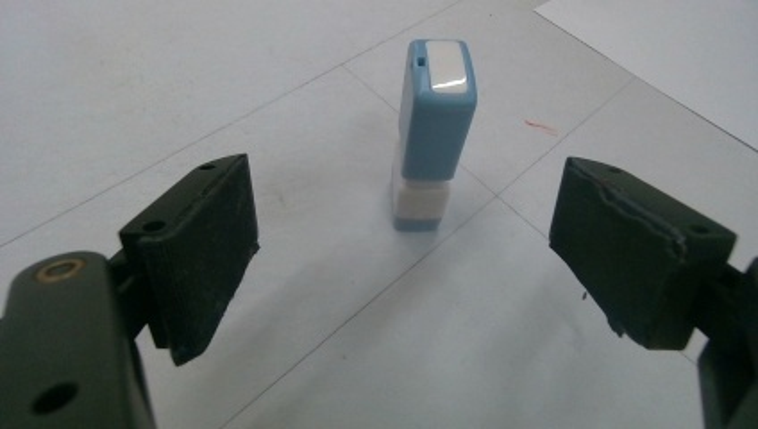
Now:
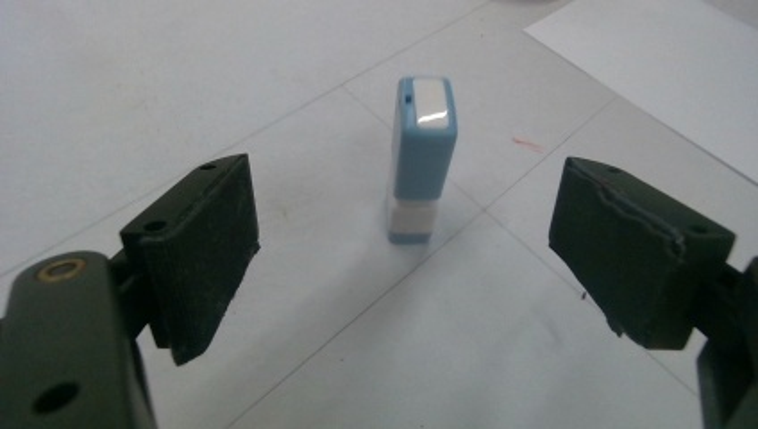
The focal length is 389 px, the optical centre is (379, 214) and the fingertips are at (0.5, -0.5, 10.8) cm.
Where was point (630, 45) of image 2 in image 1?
[646, 26]
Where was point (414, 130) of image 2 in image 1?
[428, 97]
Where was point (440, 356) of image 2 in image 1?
[451, 353]
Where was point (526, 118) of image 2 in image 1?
[539, 100]
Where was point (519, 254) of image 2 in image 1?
[534, 242]
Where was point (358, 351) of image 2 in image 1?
[361, 347]
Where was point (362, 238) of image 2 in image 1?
[364, 225]
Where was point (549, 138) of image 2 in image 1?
[564, 121]
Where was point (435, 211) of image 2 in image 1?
[447, 194]
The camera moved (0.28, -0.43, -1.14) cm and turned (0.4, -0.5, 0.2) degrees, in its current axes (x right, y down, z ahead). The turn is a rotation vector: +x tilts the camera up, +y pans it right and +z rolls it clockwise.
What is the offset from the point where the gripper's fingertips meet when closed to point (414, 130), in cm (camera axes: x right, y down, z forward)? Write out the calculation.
Same point in image 1: (428, 97)
Lens distortion: small
Corrected for the turn = (428, 97) rotated by (-0.4, 0.5, -0.2) degrees = (431, 100)
Disparity in y = 100 − 130 = -30 px
Pixels from centre = 100 − 214 = -114 px
Depth = (focal length × move down − pixels from centre × move ahead) / disparity = (389 × (-0.43) − (-114) × (-1.14)) / (-30) = (-167.27 − 129.96) / (-30) = -297.23 / (-30) = 9.9 cm
Right of the camera = (x − centre x) × depth / focal length = (414 − 379) × 9.9 / 389 = 0.9 cm
Down from the camera = (y − centre y) × depth / focal length = (130 − 214) × 9.9 / 389 = -2.1 cm
Offset = (right, down, depth) − fingertips = (0.9, -2.1, 9.9) − (0.5, -0.5, 10.8) = (0.4, -1.6, -0.9) cm
Between the fingers? no
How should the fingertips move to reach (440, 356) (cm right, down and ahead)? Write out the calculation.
Same point in image 1: (451, 353)
Lens distortion: small
Corrected for the turn = (451, 353) rotated by (-0.4, 0.5, -0.2) degrees = (455, 356)
Disparity in x = 455 − 440 = 15 px
Pixels from centre = 455 − 379 = 76 px
Depth = (focal length × move right − pixels from centre × move ahead) / disparity = (389 × 0.28 − 76 × (-1.14)) / 15 = (108.92 − (-86.64)) / 15 = 195.56 / 15 = 13.0 cm
Right of the camera = (x − centre x) × depth / focal length = (440 − 379) × 13.0 / 389 = 2.0 cm
Down from the camera = (y − centre y) × depth / focal length = (356 − 214) × 13.0 / 389 = 4.7 cm
Offset = (right, down, depth) − fingertips = (2.0, 4.7, 13.0) − (0.5, -0.5, 10.8) = (1.5, 5.2, 2.2) cm
Between the fingers? no
